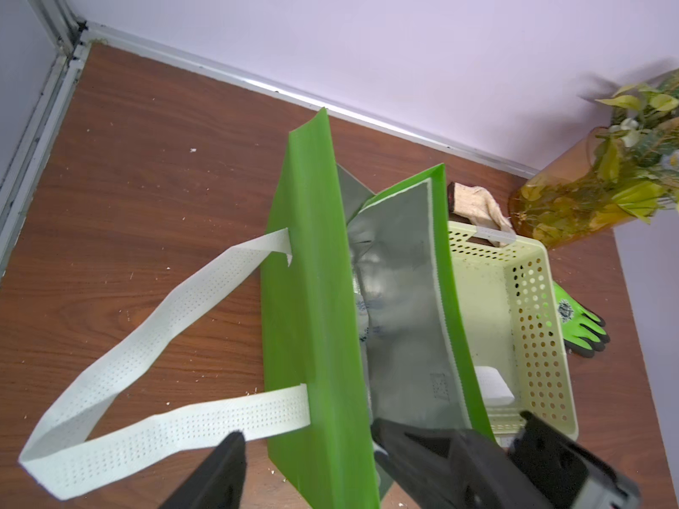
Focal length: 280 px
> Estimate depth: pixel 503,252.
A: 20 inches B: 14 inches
A
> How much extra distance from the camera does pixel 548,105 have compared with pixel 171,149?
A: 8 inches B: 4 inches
B
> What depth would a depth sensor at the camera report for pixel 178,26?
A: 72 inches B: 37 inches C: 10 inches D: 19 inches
D
